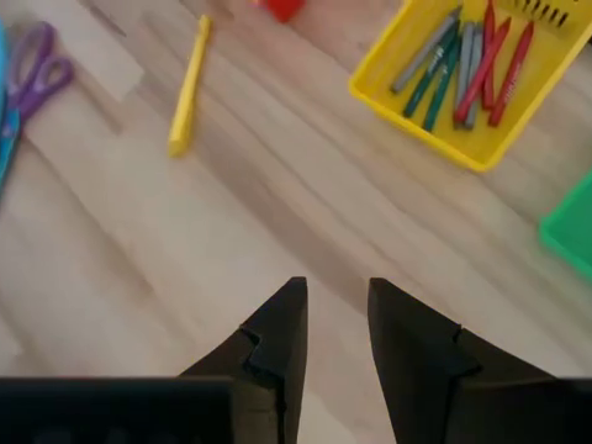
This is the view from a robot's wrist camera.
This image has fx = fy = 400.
How much farther than the spot at pixel (401, 185) is the spot at pixel (15, 165) from the camera? Roughly is fine.
10 cm
Guess how far the spot at pixel (88, 358) is from the lens. Roughly is fine.
36 cm
Find the distance between the spot at pixel (493, 216) and the camera. Roughly is fine.
30 cm
Depth reading at the spot at pixel (465, 181)? Roughly is fine.
31 cm
the depth at the spot at pixel (132, 355)? Roughly is fine.
35 cm
